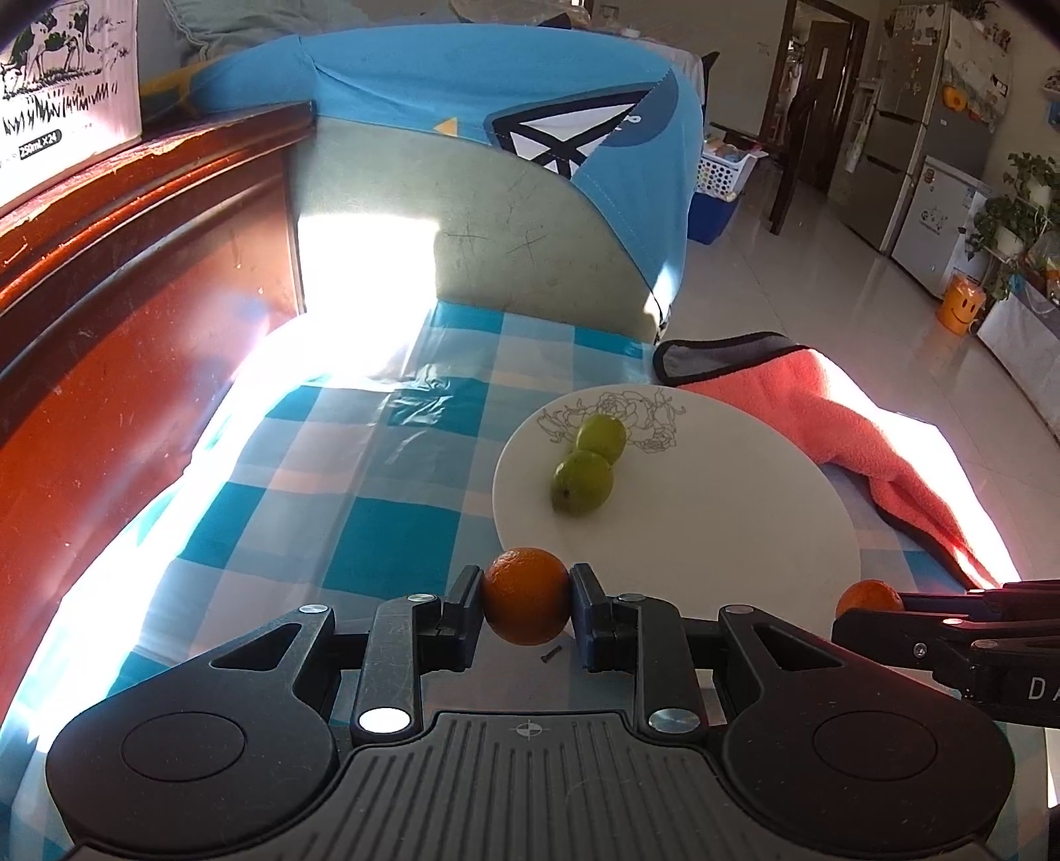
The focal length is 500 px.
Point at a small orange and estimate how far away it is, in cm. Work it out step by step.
Location: (524, 584)
Endpoints: (525, 548), (525, 645)
Size in the image = 645 - 548 = 97 px
True size ≈ 2.8 cm
Distance = focal length × true size / size in the image = 500 × 2.8 / 97 = 14.4 cm
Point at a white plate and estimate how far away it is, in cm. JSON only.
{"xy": [715, 515], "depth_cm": 25.8}
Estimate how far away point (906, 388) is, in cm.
118.2
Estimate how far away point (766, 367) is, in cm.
34.5
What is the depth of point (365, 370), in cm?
32.7
